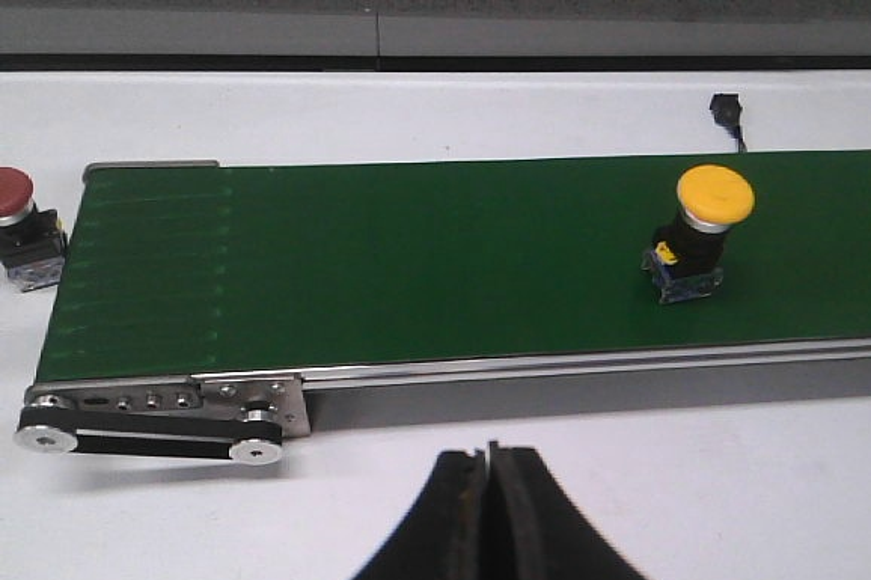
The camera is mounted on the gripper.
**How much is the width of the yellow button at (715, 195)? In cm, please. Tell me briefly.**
The yellow button at (715, 195) measures 3.7 cm across.

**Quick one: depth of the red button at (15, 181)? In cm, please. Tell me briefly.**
Measured from the camera, the red button at (15, 181) is 42.8 cm away.

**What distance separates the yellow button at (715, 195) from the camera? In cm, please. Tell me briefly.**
In camera coordinates, the yellow button at (715, 195) has a depth of 37.6 cm.

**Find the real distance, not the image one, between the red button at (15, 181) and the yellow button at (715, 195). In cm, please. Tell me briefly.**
The red button at (15, 181) and the yellow button at (715, 195) are 39.0 cm apart.

